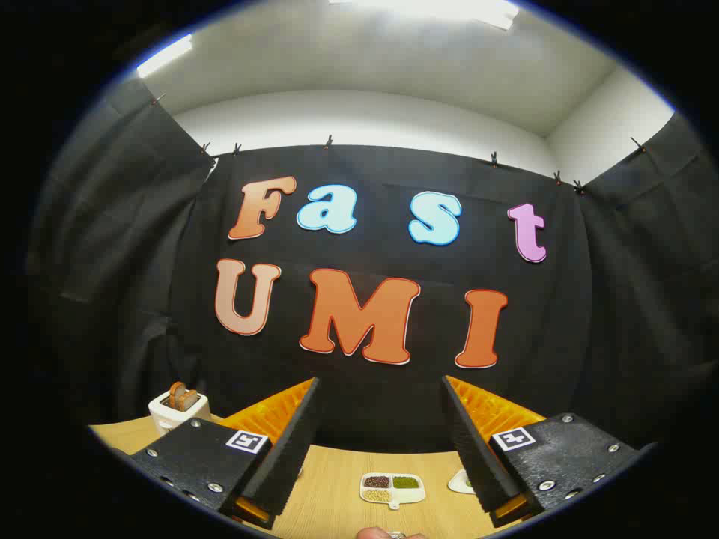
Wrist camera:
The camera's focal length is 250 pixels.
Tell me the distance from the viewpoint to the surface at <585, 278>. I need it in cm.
~65 centimetres
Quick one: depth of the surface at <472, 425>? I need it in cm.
~8 centimetres
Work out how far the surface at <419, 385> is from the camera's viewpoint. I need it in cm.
~66 centimetres
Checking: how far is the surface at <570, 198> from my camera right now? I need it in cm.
~75 centimetres
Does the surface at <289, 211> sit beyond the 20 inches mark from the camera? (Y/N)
Y
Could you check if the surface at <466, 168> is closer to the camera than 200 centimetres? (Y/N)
Y
